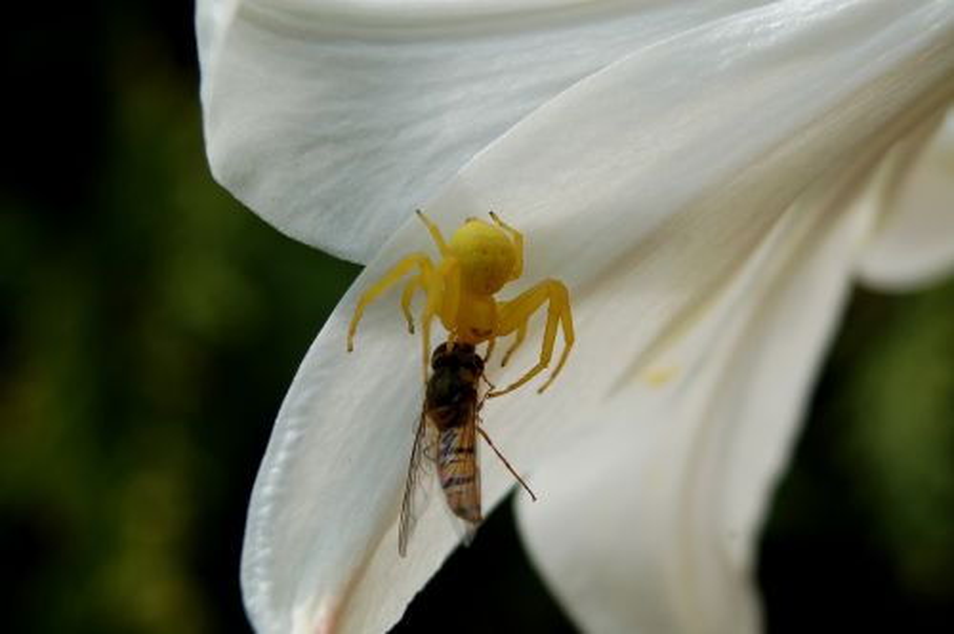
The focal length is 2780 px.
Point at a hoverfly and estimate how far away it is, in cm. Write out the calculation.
Location: (451, 440)
Edges: (403, 554), (458, 342)
Size in the image = sqrt((458 - 403)^2 + (554 - 342)^2) = 219 px
Physical size ≈ 1.2 cm
Depth = focal length * physical size / size in the image = 2780 * 1.2 / 219 = 15.2 cm
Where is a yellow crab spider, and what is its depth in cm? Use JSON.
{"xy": [476, 295], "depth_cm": 14.5}
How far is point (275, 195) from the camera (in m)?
0.141
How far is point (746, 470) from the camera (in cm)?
18.1
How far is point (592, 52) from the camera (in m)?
0.142
